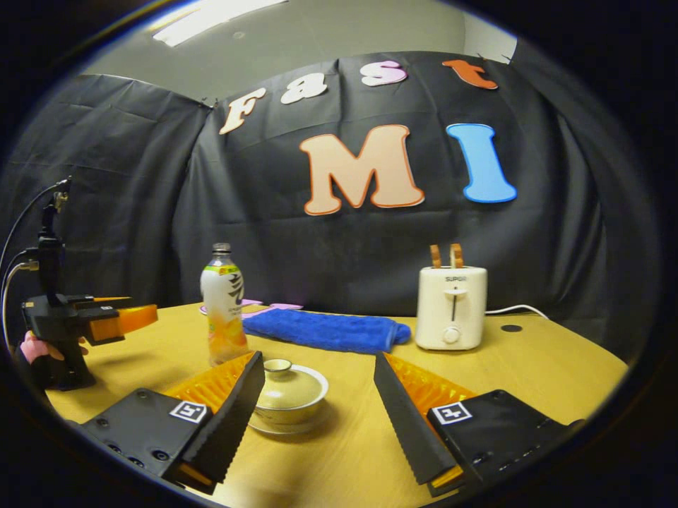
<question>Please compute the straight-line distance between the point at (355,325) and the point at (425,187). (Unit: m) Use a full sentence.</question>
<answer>The point at (425,187) lies at a distance from the point at (355,325) of about 0.484 meters.</answer>
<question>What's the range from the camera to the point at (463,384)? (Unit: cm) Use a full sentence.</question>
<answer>Measured from the camera, the point at (463,384) is 23.1 centimeters away.</answer>
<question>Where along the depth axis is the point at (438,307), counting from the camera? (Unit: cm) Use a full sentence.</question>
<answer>In camera coordinates, the point at (438,307) has a depth of 36.5 centimeters.</answer>
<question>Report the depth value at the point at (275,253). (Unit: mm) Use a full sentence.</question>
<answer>From the lens, the point at (275,253) is about 824 millimeters away.</answer>
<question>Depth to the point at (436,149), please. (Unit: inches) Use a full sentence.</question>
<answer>From the lens, the point at (436,149) is about 23.5 inches away.</answer>
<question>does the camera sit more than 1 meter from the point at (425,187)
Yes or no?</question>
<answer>no</answer>
